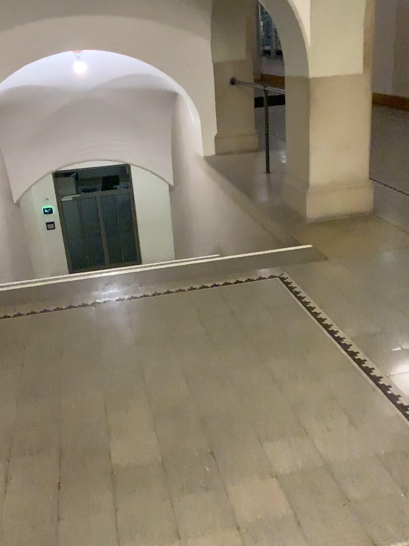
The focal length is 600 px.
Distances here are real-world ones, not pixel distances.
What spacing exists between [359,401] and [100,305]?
5.94 ft

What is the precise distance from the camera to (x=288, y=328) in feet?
10.9

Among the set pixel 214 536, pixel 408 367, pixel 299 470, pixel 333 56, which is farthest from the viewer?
pixel 333 56

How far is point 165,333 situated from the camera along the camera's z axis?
3.39 meters

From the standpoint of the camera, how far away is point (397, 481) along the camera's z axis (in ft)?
7.12

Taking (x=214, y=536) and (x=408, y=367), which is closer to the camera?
(x=214, y=536)

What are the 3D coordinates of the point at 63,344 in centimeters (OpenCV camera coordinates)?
(-78, 40, 335)

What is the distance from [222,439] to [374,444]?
594mm

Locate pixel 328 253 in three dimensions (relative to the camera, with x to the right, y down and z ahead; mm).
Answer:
(881, -136, 4309)

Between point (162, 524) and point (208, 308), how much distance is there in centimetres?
174

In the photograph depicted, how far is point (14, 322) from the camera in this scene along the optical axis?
3.68 meters

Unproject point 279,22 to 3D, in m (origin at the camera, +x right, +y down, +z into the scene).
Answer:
(0.59, -1.96, 4.73)

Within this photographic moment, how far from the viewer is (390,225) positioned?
15.7ft

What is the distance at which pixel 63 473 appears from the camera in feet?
7.63

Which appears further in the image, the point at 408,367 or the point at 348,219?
the point at 348,219

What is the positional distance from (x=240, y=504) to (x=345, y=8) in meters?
3.83

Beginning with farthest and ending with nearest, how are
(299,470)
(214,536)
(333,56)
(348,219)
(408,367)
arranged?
1. (348,219)
2. (333,56)
3. (408,367)
4. (299,470)
5. (214,536)

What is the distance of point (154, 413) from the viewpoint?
2668mm

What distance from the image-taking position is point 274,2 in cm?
463

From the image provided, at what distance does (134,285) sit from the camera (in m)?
4.00

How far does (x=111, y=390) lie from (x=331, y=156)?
301 cm

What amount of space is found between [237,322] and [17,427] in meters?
1.35
